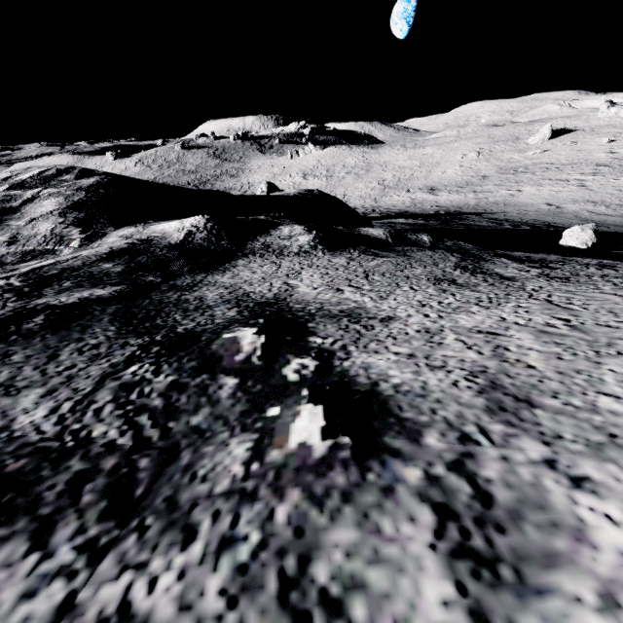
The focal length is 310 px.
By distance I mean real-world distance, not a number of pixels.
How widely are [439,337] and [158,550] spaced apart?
1.12 metres

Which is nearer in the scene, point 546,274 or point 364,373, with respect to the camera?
point 364,373

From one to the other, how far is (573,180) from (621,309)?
38.8 m

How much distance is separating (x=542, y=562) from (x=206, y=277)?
2217 millimetres

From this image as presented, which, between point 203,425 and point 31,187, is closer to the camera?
point 203,425

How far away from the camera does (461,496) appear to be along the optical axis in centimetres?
63

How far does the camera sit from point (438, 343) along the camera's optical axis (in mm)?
1229

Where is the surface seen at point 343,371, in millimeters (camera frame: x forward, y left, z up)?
(1103, -112, -212)

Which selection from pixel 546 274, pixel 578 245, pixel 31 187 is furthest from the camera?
pixel 578 245

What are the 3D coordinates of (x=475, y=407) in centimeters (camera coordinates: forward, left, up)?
(86, -45, -26)

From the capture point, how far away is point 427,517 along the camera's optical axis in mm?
602

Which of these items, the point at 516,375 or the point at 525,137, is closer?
the point at 516,375

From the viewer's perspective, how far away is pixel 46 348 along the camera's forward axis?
1.32m

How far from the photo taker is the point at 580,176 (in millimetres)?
30078

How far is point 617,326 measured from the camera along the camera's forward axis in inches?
47.9

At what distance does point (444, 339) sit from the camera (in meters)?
1.25

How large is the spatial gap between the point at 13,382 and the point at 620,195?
34380 millimetres

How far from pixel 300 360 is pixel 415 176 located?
54.3 m

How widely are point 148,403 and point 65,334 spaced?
738 mm

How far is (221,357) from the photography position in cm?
121

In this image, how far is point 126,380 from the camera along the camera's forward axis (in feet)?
3.67

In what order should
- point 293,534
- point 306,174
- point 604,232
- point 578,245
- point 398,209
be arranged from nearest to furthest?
point 293,534
point 578,245
point 604,232
point 398,209
point 306,174

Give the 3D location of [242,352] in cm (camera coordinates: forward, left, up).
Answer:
(123, 27, -16)
